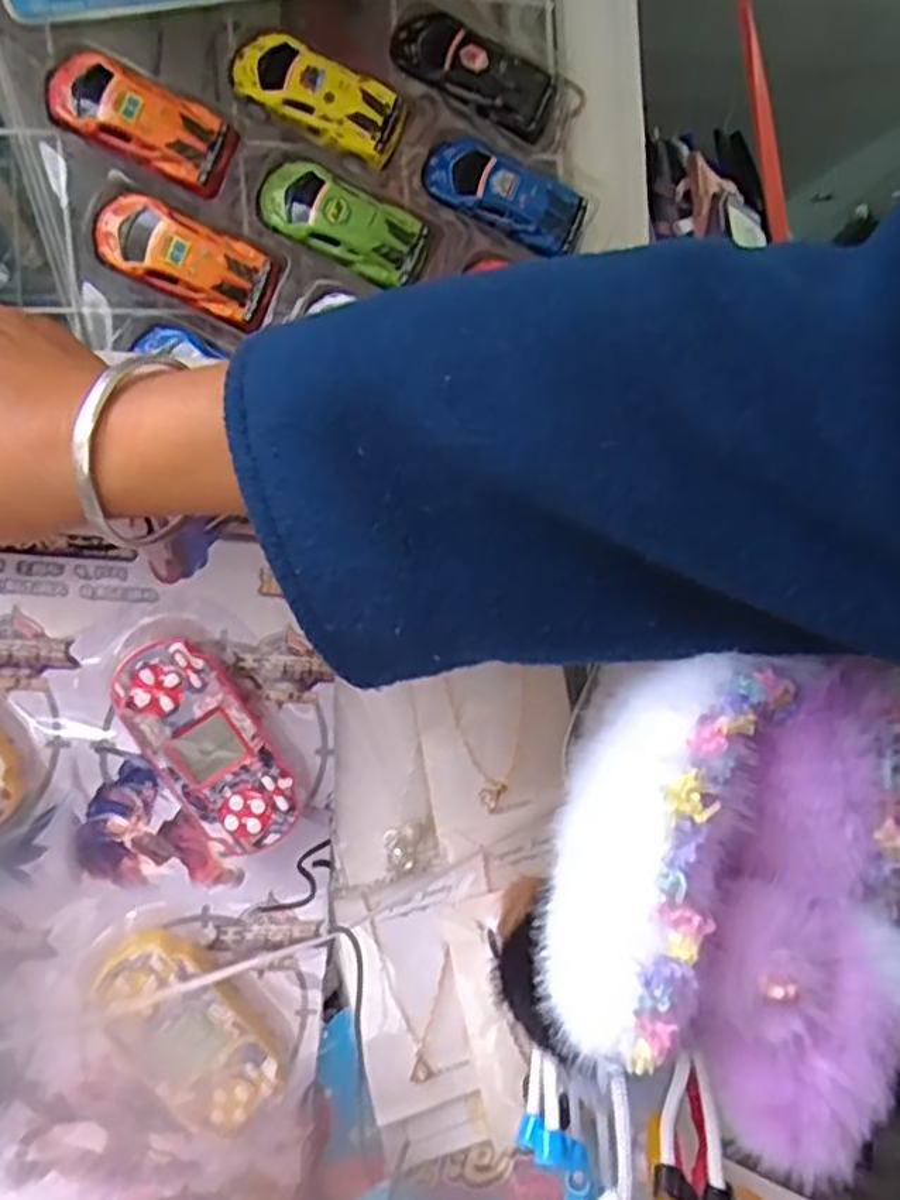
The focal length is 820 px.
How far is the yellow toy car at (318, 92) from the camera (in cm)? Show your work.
Edge pixels: (234, 53), (400, 139)
Physical size ~ 7.4 cm
Size in pixels = sqrt((400 - 234)**2 + (139 - 53)**2) = 187 px
Distance = focal length * physical size / size in pixels = 820 * 7.4 / 187 = 32.4 cm
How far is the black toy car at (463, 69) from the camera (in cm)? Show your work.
Edge pixels: (395, 27), (551, 115)
Physical size ~ 7.3 cm
Size in pixels = sqrt((551 - 395)**2 + (115 - 27)**2) = 179 px
Distance = focal length * physical size / size in pixels = 820 * 7.3 / 179 = 33.4 cm
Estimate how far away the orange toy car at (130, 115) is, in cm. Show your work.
Edge pixels: (48, 71), (231, 161)
Physical size ~ 7.7 cm
Size in pixels = sqrt((231 - 48)**2 + (161 - 71)**2) = 204 px
Distance = focal length * physical size / size in pixels = 820 * 7.7 / 204 = 31.0 cm
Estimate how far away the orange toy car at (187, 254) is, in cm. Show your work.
Edge pixels: (95, 213), (275, 299)
Physical size ~ 7.7 cm
Size in pixels = sqrt((275 - 95)**2 + (299 - 213)**2) = 199 px
Distance = focal length * physical size / size in pixels = 820 * 7.7 / 199 = 31.7 cm
